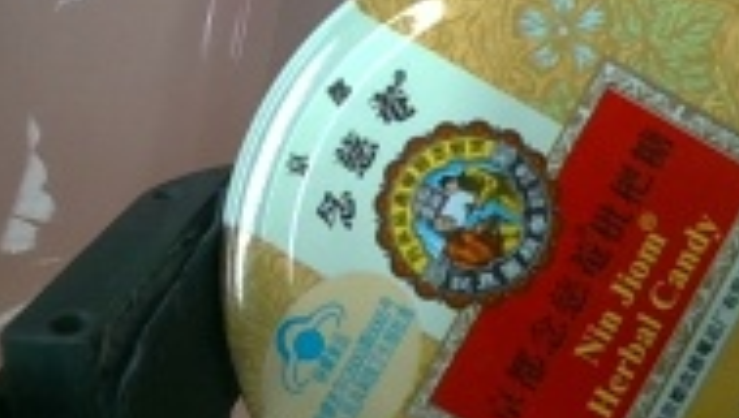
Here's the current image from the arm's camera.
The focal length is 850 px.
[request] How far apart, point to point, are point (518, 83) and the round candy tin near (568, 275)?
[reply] 2 centimetres
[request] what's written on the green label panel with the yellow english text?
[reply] That panel is red, not green; it says Nin Jiom Herbal Candy.
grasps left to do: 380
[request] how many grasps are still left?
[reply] There are 380 grasps left to do.
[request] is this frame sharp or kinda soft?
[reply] It's on the soft side, with the small print too blurry to read.
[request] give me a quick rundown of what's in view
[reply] A round tin with a gold, pale green and red design fills most of the right side, tilted in the frame. A dark, blocky part with a hole in it sits at the lower left, up against the tin's edge. Behind them is a dull pinkish-brown surface with some whitish patches.
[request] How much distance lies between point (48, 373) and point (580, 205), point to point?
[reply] 5 centimetres
